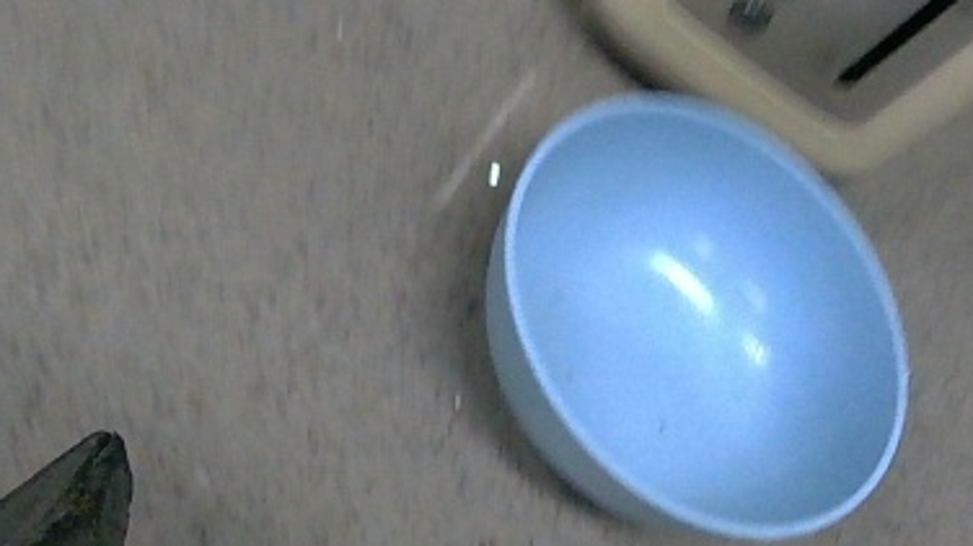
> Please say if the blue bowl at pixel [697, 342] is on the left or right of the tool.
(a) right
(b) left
(a)
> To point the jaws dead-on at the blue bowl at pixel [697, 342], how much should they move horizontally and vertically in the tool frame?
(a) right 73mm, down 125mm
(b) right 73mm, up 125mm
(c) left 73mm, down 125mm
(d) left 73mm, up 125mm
(a)
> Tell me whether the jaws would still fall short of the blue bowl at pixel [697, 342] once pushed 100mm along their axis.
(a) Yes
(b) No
(a)
